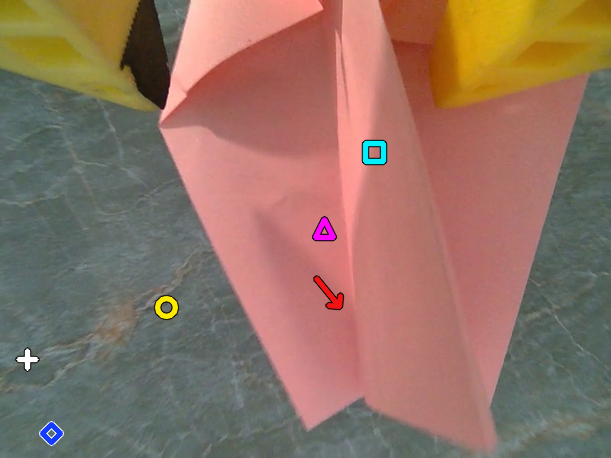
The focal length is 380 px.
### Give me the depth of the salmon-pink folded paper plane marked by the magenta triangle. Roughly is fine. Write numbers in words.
Eleven centimetres.

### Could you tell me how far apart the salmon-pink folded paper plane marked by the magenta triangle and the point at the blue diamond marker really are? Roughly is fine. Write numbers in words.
Eleven centimetres.

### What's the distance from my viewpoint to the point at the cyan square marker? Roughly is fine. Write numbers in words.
Ten centimetres.

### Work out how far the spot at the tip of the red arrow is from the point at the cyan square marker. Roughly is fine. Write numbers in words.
Five centimetres.

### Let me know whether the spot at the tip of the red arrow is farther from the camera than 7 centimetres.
Yes.

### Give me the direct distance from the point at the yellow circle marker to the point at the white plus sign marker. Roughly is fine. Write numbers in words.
Five centimetres.

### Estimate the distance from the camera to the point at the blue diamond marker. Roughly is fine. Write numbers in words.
Twelve centimetres.

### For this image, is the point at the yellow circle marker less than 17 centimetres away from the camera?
Yes.

